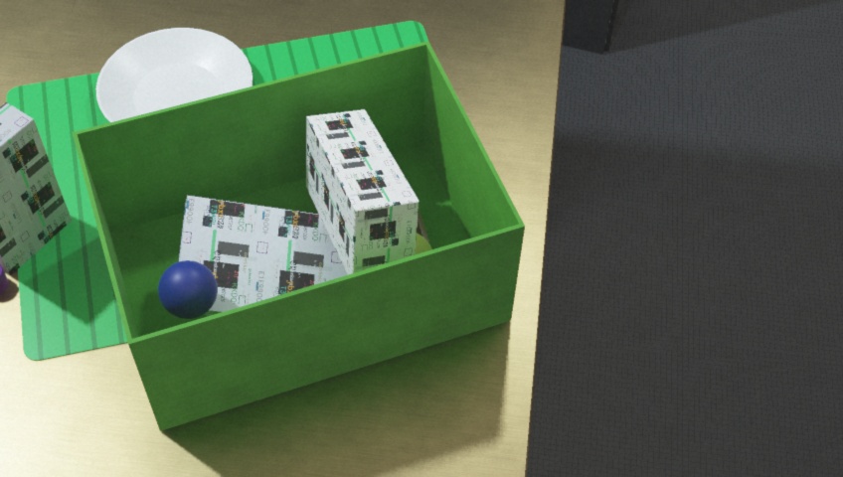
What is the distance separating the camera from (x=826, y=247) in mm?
2268

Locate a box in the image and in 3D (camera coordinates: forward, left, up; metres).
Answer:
(359, 191), at (1.140, 0.060, 0.045)

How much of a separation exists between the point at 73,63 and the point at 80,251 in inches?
11.51

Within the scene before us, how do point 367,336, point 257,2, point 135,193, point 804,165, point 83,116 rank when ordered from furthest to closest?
1. point 804,165
2. point 257,2
3. point 83,116
4. point 135,193
5. point 367,336

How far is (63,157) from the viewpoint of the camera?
4.538 ft

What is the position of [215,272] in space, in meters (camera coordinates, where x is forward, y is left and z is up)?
(1.196, 0.208, -0.035)

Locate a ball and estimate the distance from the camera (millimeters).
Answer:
(188, 289), 1125 millimeters

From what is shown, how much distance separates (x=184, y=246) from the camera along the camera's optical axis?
119.7cm

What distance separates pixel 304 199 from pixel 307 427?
0.285 m

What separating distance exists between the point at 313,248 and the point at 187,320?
0.156 metres

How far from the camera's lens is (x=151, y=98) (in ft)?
4.702

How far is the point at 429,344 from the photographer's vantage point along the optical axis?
124.0 cm

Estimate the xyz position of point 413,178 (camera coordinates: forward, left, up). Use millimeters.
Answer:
(1369, 10, 69)

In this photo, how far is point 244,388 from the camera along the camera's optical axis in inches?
46.22

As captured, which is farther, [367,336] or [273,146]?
[273,146]

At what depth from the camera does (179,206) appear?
132.5 centimetres

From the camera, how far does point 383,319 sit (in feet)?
3.827

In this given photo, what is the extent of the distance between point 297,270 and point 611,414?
0.987 metres

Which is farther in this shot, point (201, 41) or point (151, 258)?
point (201, 41)
